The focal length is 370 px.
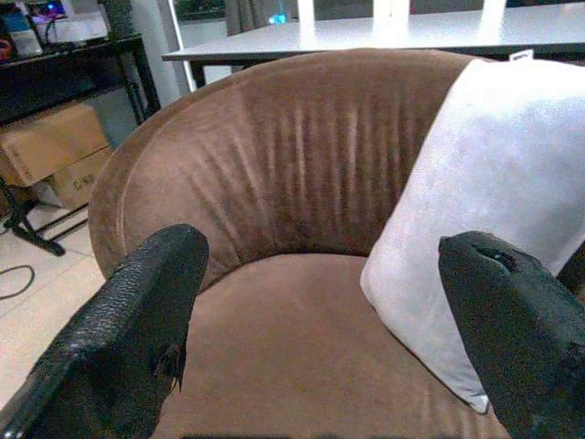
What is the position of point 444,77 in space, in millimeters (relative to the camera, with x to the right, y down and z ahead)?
(247, -242, 627)

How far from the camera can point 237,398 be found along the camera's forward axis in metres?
0.49

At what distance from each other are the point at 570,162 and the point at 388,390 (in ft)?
1.10

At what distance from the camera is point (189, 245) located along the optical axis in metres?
0.09

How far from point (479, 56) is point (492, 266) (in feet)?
2.50

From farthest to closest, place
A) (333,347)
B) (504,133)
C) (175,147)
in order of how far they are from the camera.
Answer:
1. (175,147)
2. (333,347)
3. (504,133)

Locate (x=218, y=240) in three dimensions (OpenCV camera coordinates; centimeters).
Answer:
(-15.2, 3.7, 71.5)

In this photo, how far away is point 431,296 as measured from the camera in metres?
0.46

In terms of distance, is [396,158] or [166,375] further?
[396,158]

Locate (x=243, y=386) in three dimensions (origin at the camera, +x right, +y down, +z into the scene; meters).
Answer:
(-0.074, 0.224, 0.503)

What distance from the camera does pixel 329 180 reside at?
0.70 metres

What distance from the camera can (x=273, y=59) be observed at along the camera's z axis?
0.90m

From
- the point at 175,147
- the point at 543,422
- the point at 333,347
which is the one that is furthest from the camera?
the point at 175,147

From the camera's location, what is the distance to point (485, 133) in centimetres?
42.3

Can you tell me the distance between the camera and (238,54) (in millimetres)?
911

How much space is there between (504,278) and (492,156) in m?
0.39

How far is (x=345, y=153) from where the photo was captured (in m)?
0.69

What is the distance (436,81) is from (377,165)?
0.554 feet

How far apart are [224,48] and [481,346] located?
107.1 cm

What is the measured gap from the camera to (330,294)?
651 millimetres

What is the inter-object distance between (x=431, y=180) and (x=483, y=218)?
92 mm

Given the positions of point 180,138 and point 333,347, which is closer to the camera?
point 333,347

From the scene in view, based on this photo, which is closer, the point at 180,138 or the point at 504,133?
the point at 504,133
